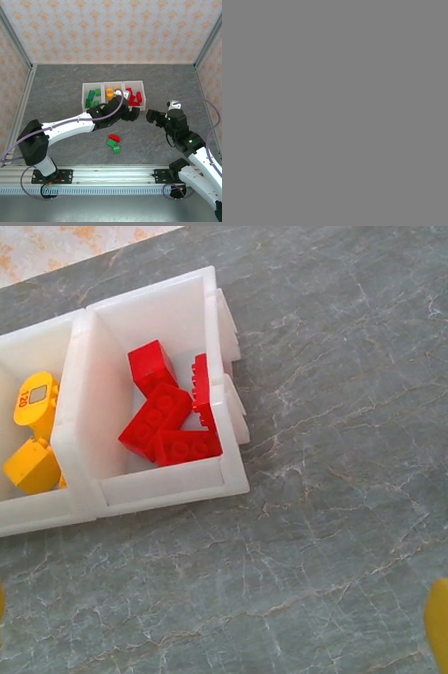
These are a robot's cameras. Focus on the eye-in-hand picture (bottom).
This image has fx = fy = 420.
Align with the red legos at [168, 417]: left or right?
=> Should be left.
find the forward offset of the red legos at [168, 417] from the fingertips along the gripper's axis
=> About 25.0cm, forward only.
